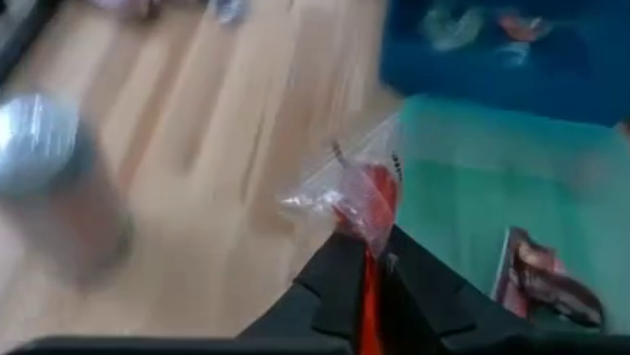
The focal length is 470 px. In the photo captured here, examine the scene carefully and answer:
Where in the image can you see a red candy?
(358, 196)

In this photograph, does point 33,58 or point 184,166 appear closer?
point 184,166

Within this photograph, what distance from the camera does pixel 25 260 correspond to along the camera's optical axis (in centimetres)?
33.2

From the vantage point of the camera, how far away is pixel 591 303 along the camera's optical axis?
319mm

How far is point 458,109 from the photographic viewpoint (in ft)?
1.22

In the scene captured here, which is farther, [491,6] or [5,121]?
[491,6]

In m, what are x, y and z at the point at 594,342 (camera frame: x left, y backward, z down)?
(-0.022, -0.037, 0.013)

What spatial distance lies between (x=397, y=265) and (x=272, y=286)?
27.0 cm

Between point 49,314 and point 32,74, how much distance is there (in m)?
0.23

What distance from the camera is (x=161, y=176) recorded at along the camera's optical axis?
0.38m

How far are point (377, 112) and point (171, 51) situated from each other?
0.695 ft

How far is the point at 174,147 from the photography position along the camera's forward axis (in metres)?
0.40

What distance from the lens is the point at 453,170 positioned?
0.41 metres

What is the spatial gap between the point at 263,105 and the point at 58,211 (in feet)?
0.71

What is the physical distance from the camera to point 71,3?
48.4 cm

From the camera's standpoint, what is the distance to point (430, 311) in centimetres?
6.7

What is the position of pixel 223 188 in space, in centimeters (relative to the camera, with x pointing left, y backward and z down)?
(7.4, -38.0, 0.9)

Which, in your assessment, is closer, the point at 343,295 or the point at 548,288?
the point at 343,295
